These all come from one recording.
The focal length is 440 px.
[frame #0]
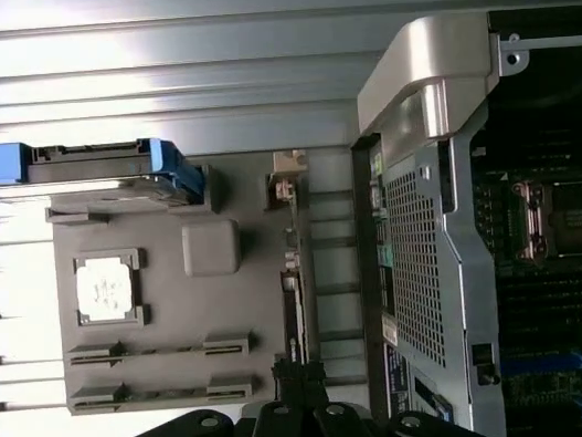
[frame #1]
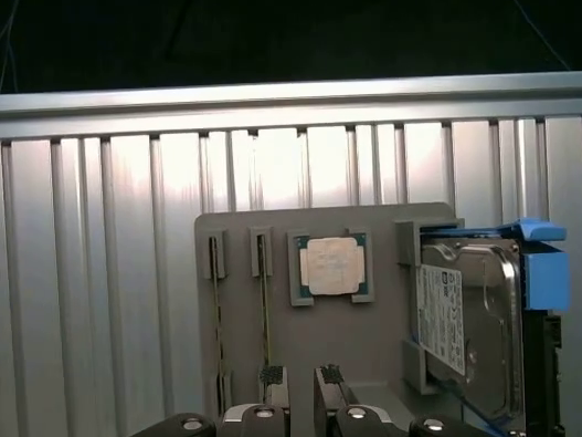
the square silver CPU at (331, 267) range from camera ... 332 millimetres.
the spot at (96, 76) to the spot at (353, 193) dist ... 1002 millimetres.
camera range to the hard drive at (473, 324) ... 241 millimetres.
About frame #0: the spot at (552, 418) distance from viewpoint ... 357 millimetres.
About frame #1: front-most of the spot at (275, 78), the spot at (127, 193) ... The spot at (127, 193).
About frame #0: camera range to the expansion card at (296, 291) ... 289 millimetres.
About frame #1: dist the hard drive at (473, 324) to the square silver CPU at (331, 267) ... 116 millimetres.
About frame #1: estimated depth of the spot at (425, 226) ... 315 millimetres.
